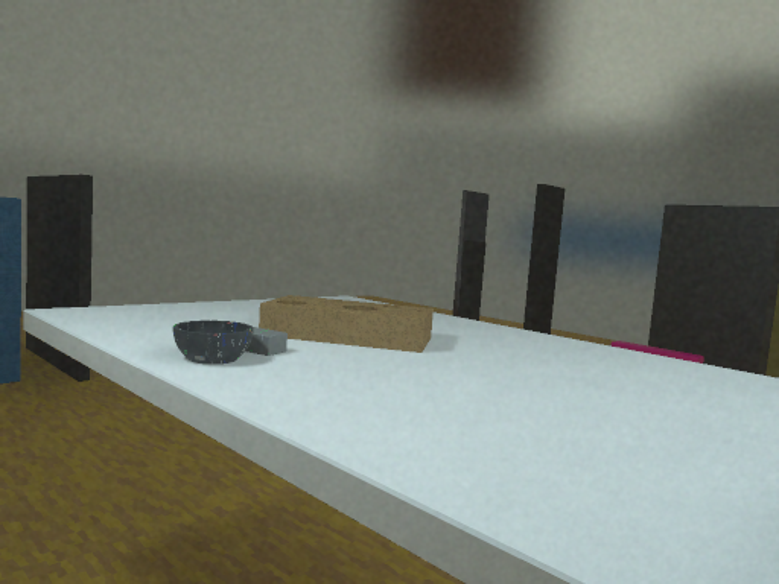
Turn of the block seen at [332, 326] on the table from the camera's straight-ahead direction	80 deg
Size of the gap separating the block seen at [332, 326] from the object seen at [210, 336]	10.0 cm
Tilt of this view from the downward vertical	84 deg
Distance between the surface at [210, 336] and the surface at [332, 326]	18.9 cm
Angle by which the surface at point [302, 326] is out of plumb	0 deg
